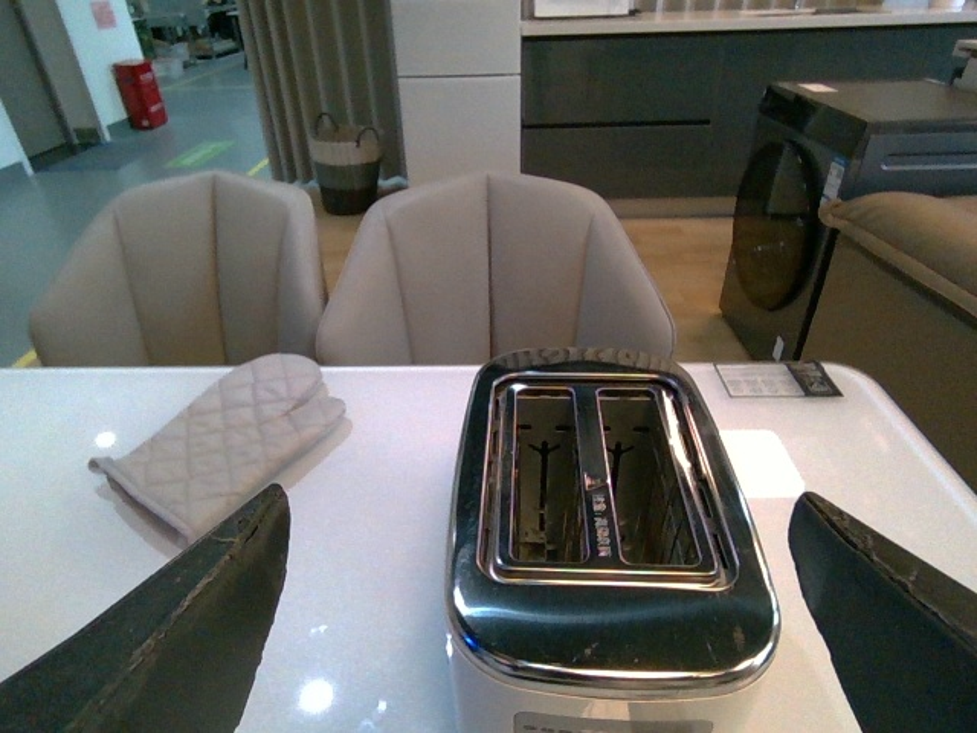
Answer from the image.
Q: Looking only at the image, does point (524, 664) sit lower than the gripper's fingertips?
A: Yes.
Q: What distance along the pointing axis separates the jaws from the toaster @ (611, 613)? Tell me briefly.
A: Still 9 centimetres.
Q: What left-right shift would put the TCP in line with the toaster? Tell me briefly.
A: Around 4 centimetres to the right.
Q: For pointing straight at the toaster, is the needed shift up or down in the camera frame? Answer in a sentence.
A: Nudge it down.
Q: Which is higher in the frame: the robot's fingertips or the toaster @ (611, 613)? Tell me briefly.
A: The robot's fingertips are higher in the frame.
